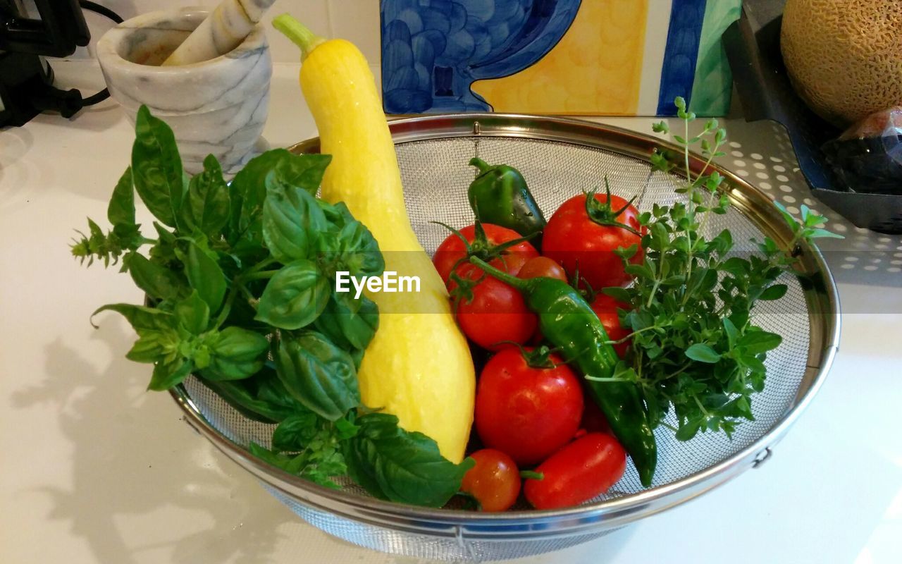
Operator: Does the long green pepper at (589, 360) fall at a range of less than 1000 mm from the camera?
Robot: yes
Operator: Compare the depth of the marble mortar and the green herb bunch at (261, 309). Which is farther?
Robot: marble mortar
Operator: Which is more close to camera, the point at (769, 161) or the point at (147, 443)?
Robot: point at (147, 443)
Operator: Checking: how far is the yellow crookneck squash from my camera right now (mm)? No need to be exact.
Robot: 565
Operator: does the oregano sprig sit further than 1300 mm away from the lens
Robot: no
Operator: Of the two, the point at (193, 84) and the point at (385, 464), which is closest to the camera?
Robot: point at (385, 464)
